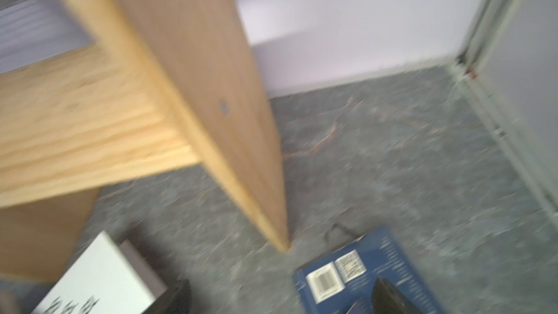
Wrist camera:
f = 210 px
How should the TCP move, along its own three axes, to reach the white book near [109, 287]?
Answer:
221 millimeters left, 165 millimeters down, 124 millimeters forward
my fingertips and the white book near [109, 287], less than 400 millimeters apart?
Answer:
Yep
